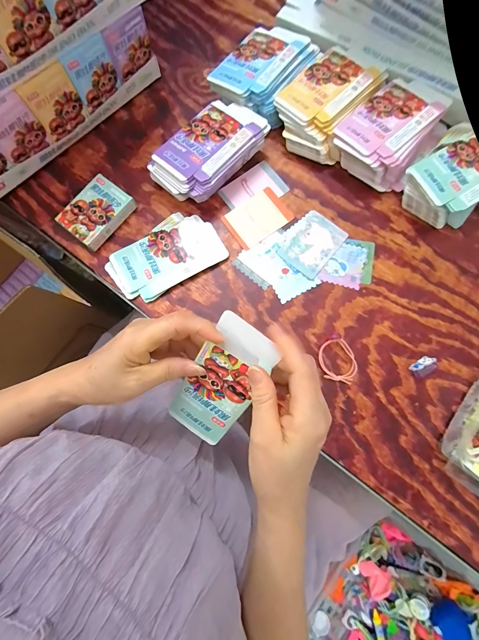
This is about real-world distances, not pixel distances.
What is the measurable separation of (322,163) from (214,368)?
0.350m

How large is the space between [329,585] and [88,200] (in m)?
0.719

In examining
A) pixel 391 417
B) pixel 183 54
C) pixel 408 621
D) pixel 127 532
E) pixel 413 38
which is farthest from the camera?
pixel 408 621

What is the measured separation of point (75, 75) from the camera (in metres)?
0.390

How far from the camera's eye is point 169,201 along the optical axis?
1.433 feet

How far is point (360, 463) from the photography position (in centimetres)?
36.6

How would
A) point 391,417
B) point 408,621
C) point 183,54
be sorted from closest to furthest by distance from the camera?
1. point 391,417
2. point 183,54
3. point 408,621

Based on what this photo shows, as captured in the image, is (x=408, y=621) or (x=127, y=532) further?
(x=408, y=621)

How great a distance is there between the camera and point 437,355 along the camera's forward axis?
38.6cm

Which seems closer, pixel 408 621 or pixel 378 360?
pixel 378 360

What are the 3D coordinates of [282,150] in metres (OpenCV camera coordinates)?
(0.066, -0.257, 0.448)

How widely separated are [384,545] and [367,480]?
38.0 cm

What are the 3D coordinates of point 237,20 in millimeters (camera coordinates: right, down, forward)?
(-3, -501, 494)

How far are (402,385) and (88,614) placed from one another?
374 mm

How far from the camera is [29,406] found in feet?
0.904

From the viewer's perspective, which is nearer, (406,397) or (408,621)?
(406,397)

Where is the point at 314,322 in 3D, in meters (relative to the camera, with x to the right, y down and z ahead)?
(0.101, 0.004, 0.399)

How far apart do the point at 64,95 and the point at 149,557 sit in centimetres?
53.1

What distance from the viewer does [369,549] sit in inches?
23.50

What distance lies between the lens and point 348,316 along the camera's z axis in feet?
1.314

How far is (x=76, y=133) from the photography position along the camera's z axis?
1.448ft

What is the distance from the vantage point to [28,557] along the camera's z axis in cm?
16.6

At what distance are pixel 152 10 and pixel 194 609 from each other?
0.788 m
